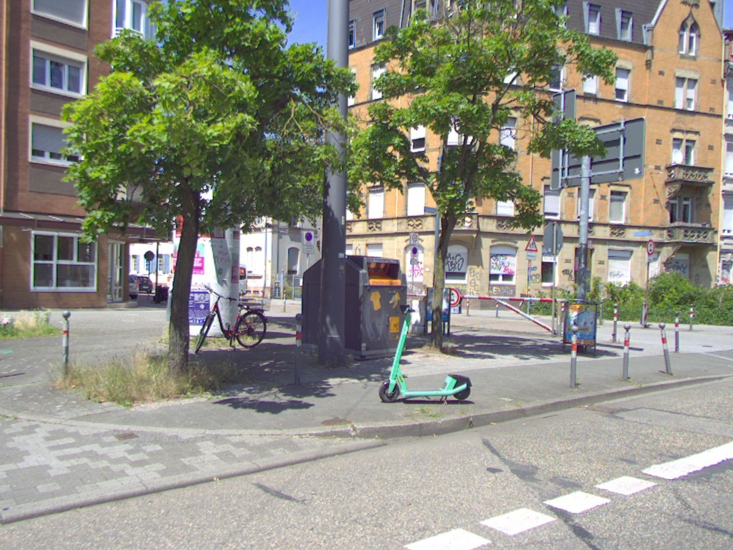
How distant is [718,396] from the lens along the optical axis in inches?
367

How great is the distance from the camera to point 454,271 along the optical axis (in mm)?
32968

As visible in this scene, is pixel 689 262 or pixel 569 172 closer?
pixel 569 172

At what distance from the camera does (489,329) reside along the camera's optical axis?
19.6m

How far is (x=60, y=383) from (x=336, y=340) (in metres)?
4.22

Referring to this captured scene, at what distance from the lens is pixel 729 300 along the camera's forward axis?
25380 mm

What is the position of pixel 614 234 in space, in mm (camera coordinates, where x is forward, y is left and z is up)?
(36211, -14072, 2230)

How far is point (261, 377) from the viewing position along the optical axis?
8400mm

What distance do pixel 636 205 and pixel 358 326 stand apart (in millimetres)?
31066

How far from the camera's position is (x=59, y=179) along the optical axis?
7.88 metres

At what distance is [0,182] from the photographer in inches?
808

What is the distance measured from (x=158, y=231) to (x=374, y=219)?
2858cm

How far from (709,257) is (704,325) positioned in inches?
682

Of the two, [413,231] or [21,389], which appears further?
[413,231]

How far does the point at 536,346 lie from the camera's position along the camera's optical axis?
14.4 meters

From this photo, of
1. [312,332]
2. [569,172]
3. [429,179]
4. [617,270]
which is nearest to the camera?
[312,332]

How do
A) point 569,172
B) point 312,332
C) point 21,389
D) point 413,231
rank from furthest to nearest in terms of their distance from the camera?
point 413,231 → point 569,172 → point 312,332 → point 21,389

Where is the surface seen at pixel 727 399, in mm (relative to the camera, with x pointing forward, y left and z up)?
(8996, -5041, -1688)

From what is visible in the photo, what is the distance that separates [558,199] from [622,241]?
4.89m

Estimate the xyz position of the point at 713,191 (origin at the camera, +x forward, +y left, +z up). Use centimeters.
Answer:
(3898, -2093, 484)

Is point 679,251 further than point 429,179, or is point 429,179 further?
point 679,251

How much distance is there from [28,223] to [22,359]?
12.8m

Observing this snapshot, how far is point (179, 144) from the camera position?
670 cm
